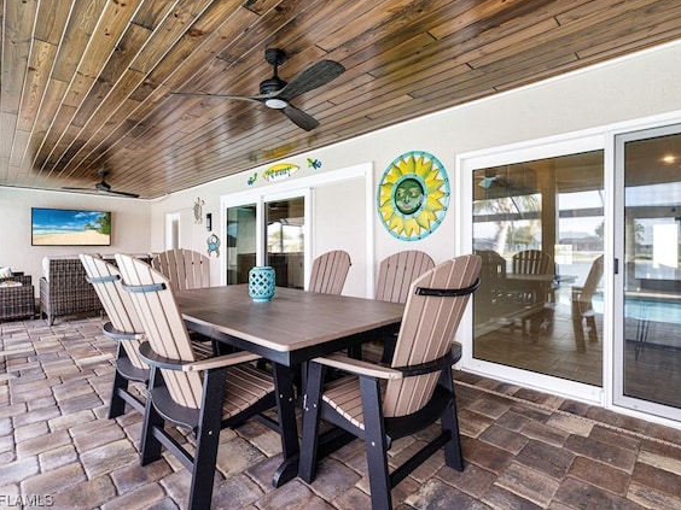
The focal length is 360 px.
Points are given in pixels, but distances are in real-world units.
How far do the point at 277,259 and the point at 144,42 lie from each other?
377cm

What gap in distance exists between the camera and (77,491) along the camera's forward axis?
1.77 m

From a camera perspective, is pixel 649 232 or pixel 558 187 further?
pixel 558 187

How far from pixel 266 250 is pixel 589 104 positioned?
4.54 meters

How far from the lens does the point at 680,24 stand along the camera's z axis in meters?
1.99

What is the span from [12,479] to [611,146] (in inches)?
160

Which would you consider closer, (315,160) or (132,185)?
(315,160)

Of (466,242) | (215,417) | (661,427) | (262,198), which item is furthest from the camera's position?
(262,198)

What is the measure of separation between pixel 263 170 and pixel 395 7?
13.2 ft

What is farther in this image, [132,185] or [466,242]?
[132,185]

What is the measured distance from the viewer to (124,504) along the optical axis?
167 centimetres

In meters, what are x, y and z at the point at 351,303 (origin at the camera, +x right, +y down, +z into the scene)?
(0.09, 0.34, 2.53)

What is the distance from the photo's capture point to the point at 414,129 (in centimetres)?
362

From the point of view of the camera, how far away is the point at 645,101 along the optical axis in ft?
7.61

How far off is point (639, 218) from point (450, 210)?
141 centimetres

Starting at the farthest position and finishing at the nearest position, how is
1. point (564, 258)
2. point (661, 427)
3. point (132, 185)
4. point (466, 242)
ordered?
point (132, 185) > point (466, 242) > point (564, 258) > point (661, 427)

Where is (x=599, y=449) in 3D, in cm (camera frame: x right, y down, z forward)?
(151, 113, 203)

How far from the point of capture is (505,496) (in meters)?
1.67

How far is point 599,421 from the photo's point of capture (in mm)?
2351

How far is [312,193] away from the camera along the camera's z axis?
490cm

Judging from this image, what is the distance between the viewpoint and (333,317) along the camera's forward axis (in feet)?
6.54

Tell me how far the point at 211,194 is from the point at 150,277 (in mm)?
5667

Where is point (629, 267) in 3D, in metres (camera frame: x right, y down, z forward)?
(2.03, 0.08, 2.45)
